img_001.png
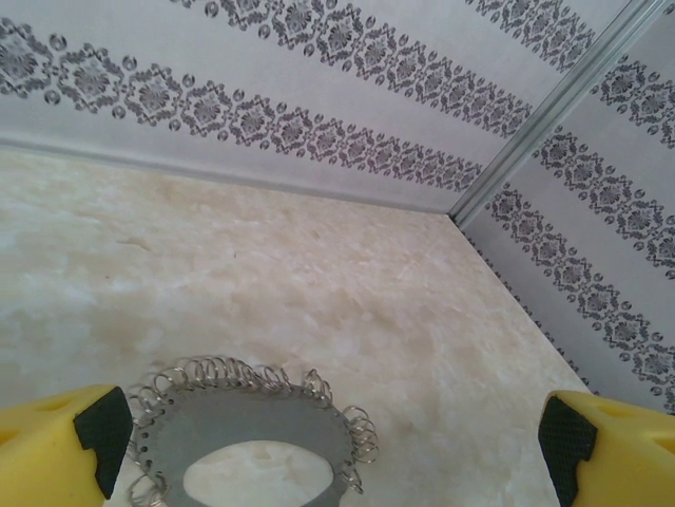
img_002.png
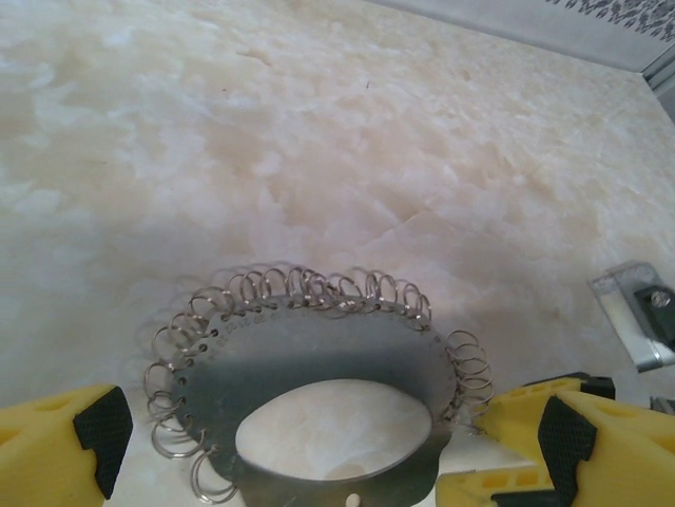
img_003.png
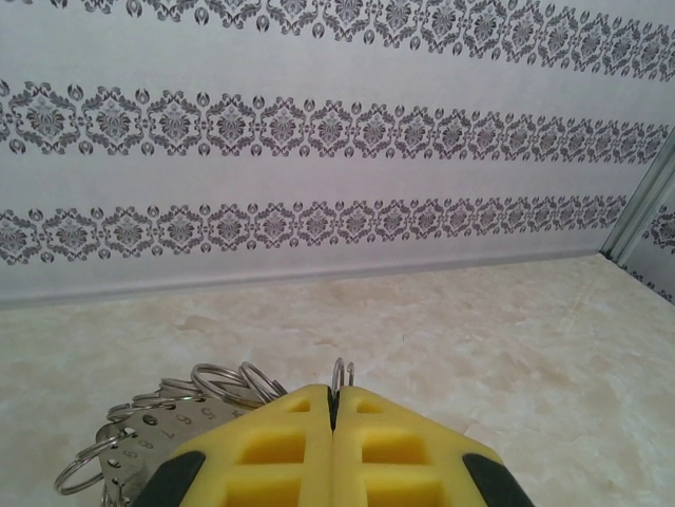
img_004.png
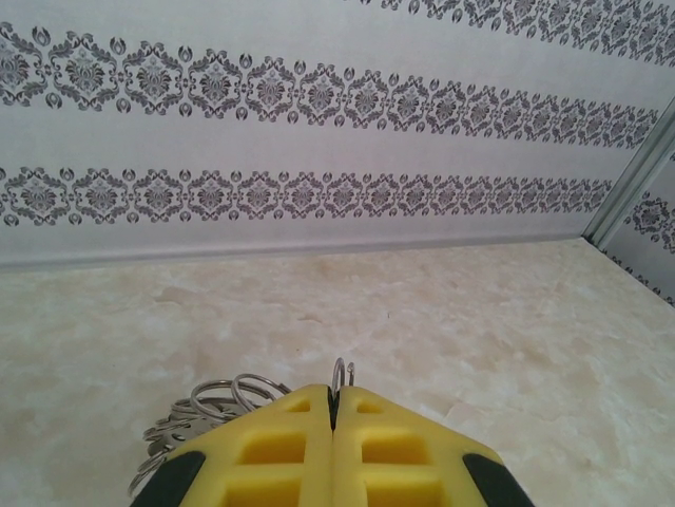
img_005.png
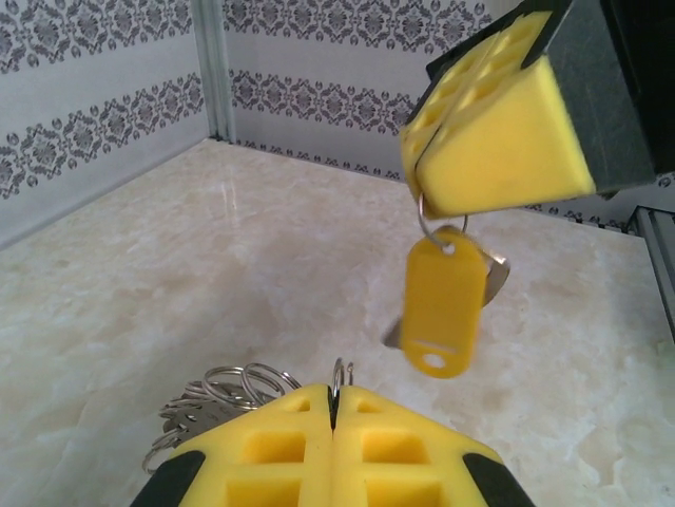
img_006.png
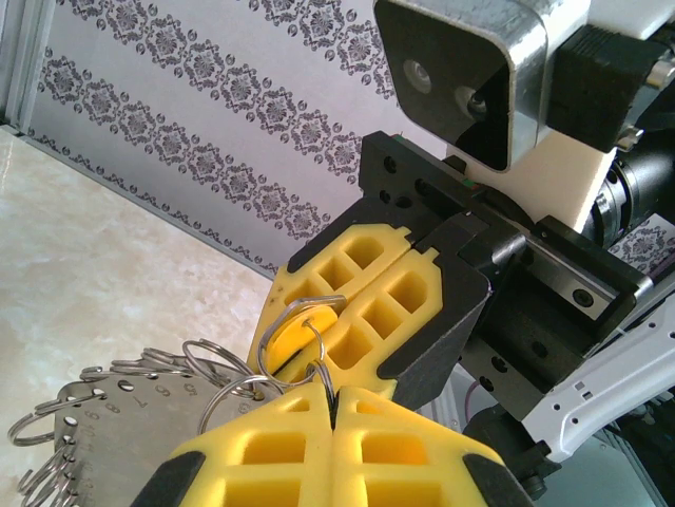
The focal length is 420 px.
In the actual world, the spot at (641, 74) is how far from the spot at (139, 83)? 26.5 in.
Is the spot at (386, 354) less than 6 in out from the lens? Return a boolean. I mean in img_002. False
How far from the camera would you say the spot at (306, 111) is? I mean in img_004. 19.2 in.
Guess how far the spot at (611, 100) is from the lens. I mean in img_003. 24.8 in.
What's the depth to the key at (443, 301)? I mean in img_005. 4.6 in.
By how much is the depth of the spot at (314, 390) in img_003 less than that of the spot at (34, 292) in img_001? 8.5 in.
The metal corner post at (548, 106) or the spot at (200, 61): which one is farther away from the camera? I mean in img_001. The metal corner post at (548, 106).
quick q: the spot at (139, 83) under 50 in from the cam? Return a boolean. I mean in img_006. True
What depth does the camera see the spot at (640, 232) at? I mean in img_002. 16.5 in.
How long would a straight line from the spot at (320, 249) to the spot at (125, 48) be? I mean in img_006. 24.4 in.
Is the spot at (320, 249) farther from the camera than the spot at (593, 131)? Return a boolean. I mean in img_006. True
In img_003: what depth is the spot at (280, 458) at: 2.9 in.
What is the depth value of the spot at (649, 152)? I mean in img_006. 6.7 in.
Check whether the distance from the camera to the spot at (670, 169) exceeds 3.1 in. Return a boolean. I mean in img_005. True
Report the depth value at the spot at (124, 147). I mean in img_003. 17.5 in.
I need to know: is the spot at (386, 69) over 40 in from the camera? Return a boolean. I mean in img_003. False
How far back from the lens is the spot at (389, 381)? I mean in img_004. 16.9 in.
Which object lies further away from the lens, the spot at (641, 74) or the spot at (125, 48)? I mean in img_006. The spot at (125, 48).
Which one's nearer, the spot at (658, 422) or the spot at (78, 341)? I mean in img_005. The spot at (658, 422).
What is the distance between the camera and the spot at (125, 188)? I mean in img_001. 16.9 in.
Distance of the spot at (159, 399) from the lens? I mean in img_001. 11.6 in.
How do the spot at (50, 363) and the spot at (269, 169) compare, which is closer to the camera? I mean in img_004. The spot at (50, 363).
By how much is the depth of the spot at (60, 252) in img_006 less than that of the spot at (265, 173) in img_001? 5.0 in.
